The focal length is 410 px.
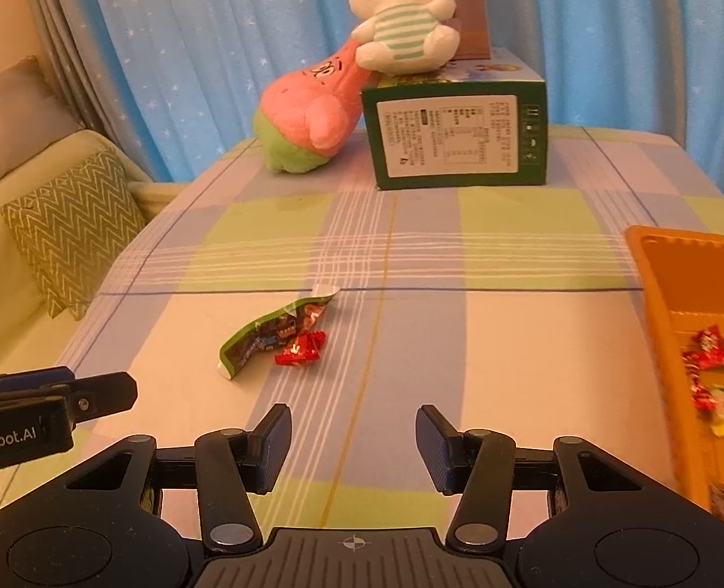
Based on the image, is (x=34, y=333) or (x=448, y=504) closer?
(x=448, y=504)

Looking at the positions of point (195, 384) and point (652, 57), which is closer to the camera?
point (195, 384)

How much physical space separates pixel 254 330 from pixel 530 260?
249 millimetres

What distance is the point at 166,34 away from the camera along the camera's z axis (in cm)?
92.0

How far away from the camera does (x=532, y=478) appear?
0.081 meters

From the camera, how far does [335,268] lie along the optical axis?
400mm

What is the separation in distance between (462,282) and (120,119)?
136.3cm

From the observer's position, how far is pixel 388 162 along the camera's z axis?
473mm

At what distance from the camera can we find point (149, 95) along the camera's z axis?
109.8 cm

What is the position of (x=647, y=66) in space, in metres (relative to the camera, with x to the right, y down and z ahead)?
(0.492, -0.398, 0.517)

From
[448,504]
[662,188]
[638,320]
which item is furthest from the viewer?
[662,188]

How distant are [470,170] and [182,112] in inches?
40.18

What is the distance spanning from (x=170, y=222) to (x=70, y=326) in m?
0.741

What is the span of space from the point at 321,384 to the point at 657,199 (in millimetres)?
441

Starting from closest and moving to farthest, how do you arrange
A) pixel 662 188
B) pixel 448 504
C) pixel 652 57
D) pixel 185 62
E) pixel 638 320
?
pixel 448 504 → pixel 638 320 → pixel 662 188 → pixel 652 57 → pixel 185 62

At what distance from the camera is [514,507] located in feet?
0.653

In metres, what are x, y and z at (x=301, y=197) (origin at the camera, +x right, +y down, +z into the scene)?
(-0.077, -0.123, 0.523)

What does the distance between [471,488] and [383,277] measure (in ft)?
1.028

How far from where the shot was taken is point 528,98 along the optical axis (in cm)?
39.3

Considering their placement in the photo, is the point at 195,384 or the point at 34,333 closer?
the point at 195,384

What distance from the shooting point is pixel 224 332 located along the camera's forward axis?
0.363 meters

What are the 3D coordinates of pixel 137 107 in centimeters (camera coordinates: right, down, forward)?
(-74.8, -64.0, 116.5)

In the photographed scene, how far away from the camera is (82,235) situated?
0.998 meters
